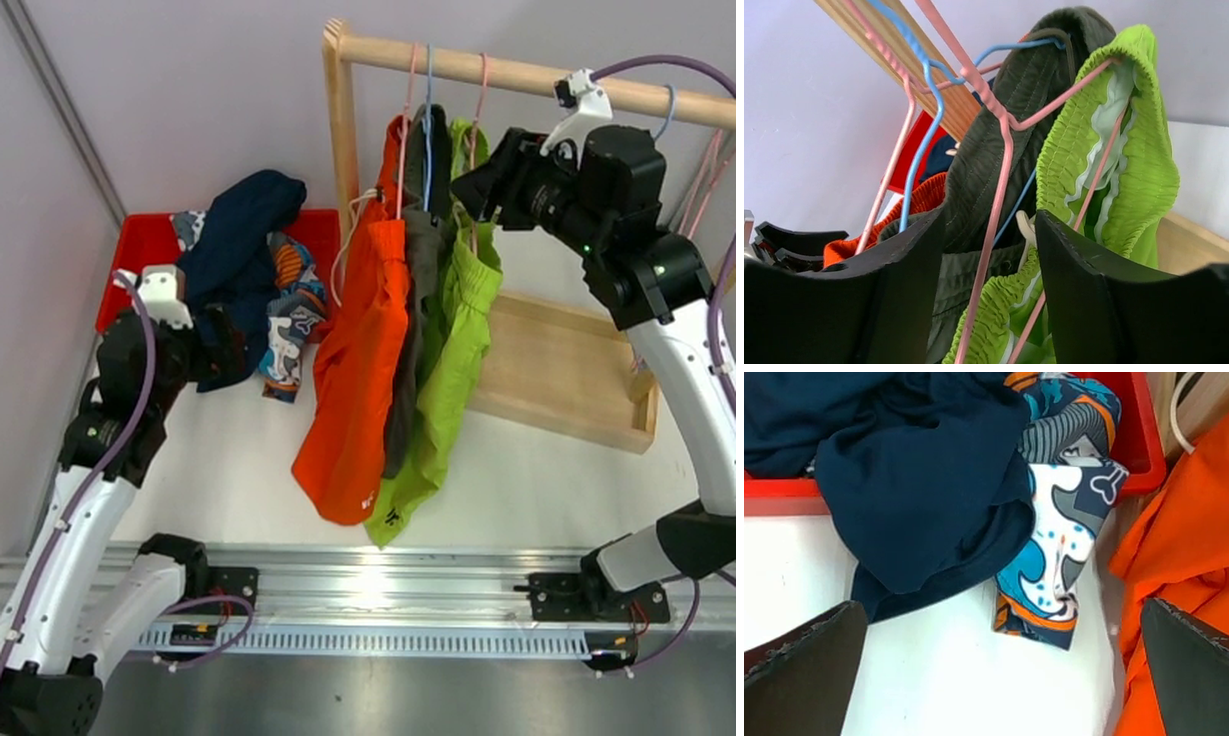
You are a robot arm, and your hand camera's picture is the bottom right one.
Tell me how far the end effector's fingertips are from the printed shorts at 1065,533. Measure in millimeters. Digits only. 210
